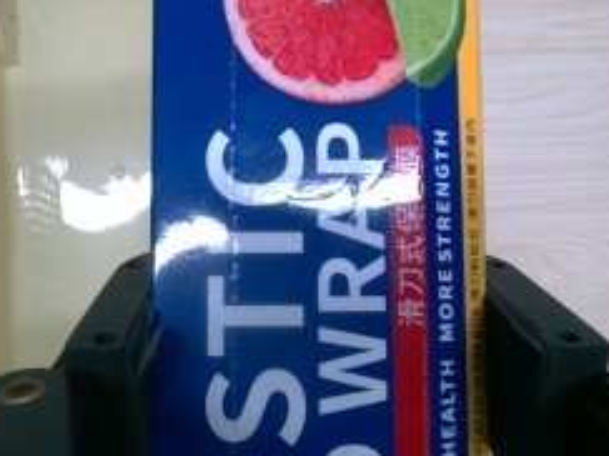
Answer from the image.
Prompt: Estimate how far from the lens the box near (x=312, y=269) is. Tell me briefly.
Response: The box near (x=312, y=269) sits about 3.4 in away.

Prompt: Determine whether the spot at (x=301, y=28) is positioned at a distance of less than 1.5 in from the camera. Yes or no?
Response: no

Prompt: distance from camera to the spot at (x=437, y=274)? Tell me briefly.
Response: The depth is 3.4 in.

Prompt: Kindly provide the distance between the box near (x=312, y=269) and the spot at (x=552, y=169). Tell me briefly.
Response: Roughly 15.1 in.

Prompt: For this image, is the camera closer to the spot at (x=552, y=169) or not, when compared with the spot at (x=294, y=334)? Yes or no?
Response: no

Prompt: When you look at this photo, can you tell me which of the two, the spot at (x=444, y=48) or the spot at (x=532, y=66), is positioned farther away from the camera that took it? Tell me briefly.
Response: The more distant is the spot at (x=532, y=66).

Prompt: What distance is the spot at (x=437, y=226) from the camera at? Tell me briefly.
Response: That's 3.5 in.

